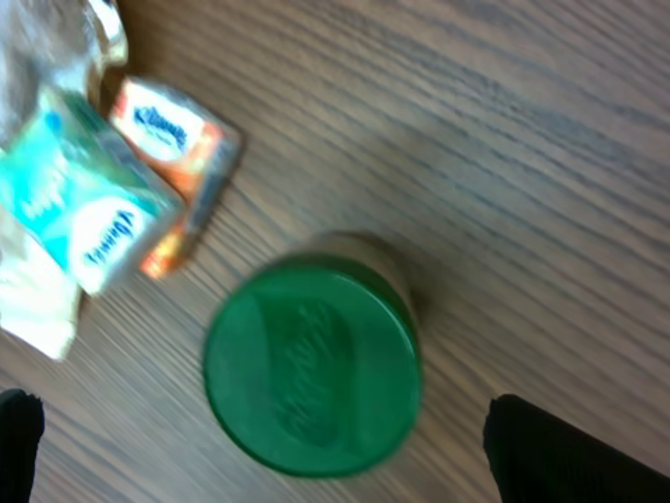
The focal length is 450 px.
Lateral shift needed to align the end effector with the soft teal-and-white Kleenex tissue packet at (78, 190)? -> 74 mm to the left, roughly.
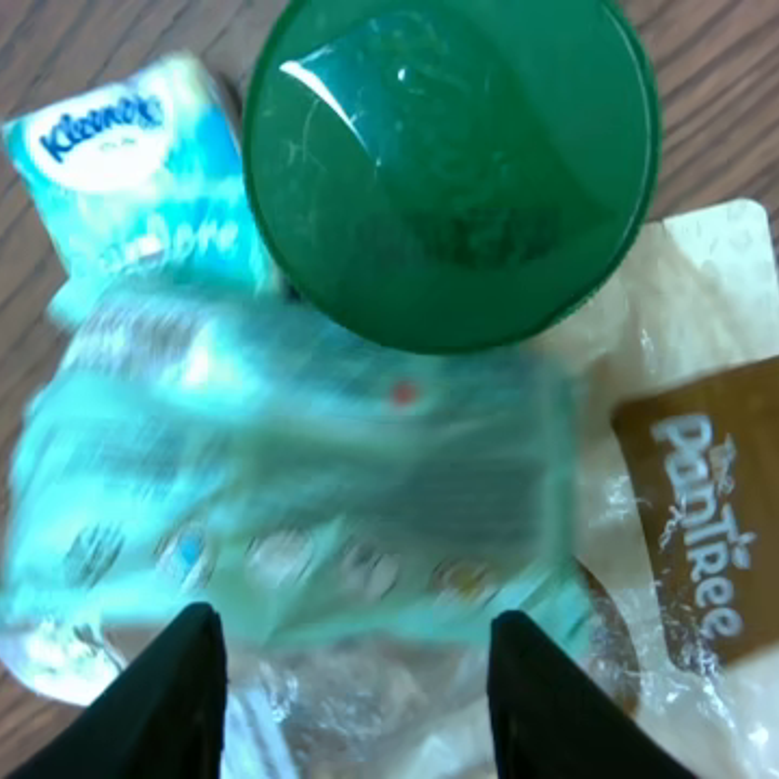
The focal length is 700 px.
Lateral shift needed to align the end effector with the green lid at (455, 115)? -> 12 mm to the right, roughly.
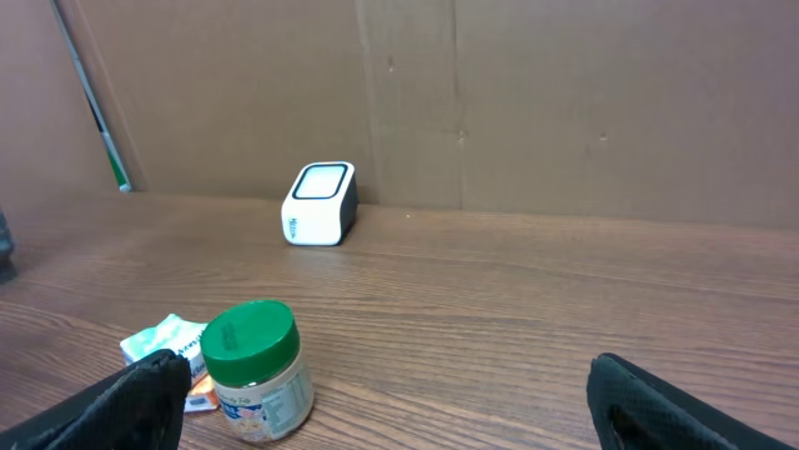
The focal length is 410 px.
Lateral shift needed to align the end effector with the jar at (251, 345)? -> 97 mm to the left, roughly.
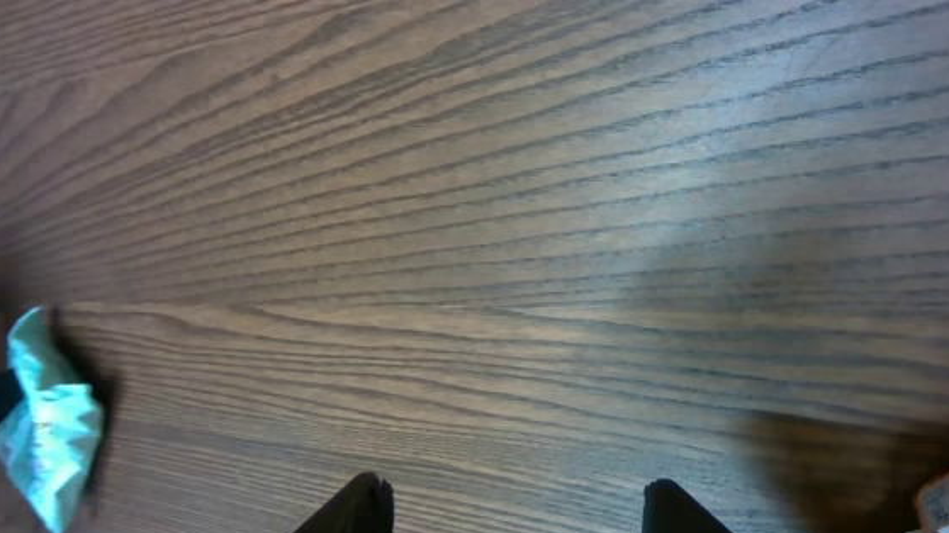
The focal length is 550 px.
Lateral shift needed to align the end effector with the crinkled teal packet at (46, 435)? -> 282 mm to the left, roughly.
